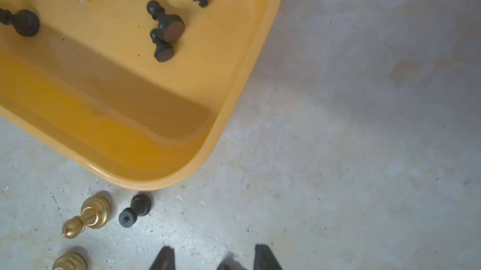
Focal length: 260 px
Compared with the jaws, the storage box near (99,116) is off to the left.
